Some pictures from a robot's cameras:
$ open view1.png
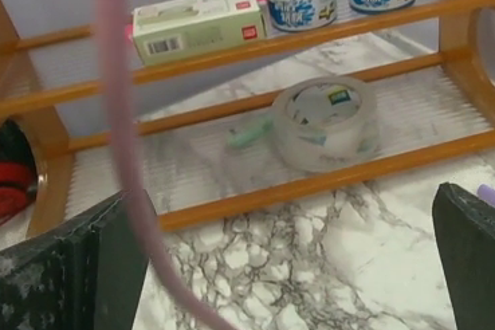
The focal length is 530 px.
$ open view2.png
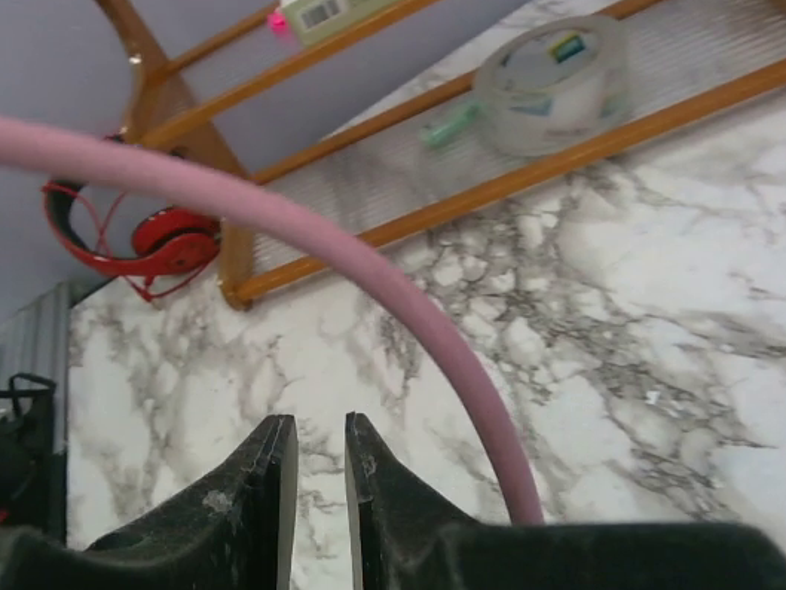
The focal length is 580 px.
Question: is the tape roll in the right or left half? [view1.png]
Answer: right

